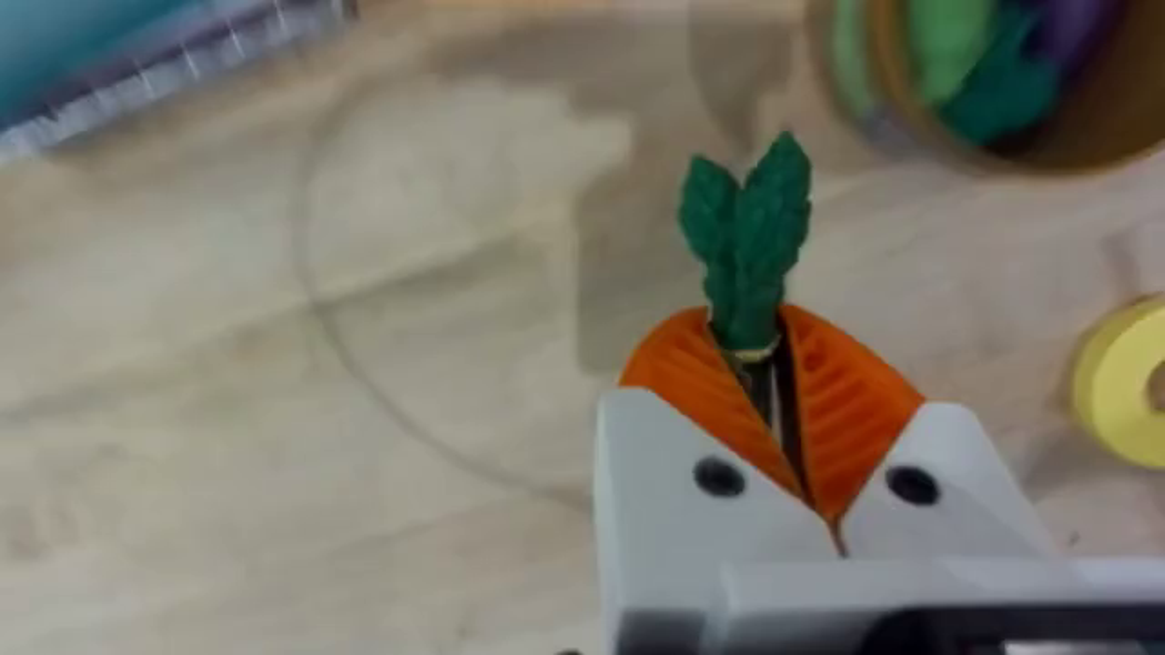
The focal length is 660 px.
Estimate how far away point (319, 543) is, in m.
0.392
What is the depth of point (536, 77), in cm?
34.7
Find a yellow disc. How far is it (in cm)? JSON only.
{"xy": [1122, 355], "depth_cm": 34.4}
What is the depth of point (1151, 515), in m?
0.367
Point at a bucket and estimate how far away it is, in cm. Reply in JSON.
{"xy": [1102, 128], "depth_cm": 27.6}
